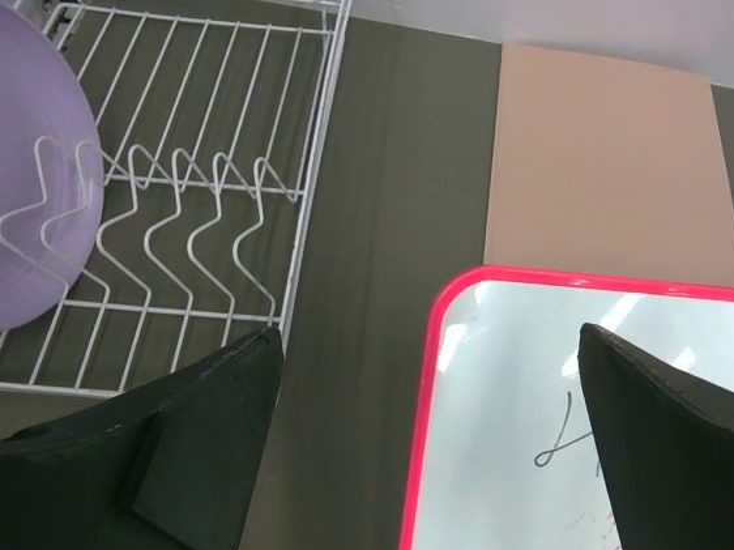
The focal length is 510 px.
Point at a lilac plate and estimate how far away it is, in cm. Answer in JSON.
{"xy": [42, 96], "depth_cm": 34.5}
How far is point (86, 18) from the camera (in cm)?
48.2
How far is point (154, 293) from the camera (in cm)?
38.0
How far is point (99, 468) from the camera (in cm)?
6.9
